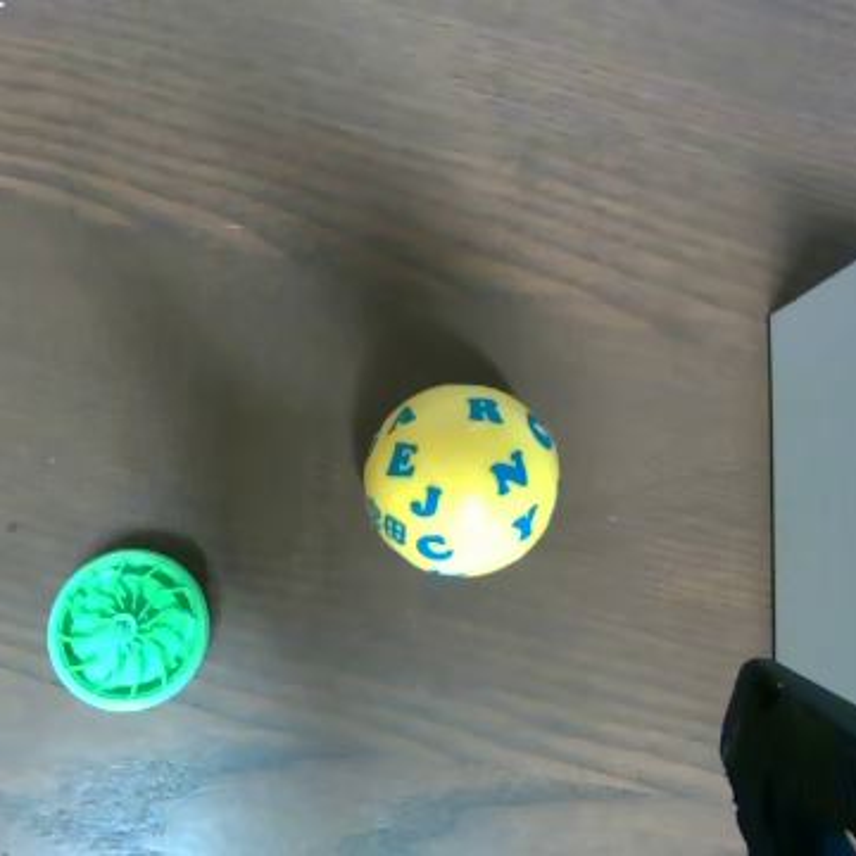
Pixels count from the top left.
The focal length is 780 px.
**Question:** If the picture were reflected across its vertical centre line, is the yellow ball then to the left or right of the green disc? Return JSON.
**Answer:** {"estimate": "left"}

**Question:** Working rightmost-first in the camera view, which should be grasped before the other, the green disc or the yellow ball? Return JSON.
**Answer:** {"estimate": "the yellow ball"}

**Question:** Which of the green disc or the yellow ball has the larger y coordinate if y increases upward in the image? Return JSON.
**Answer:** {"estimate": "the yellow ball"}

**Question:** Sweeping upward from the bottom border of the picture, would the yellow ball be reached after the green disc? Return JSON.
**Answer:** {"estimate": "yes"}

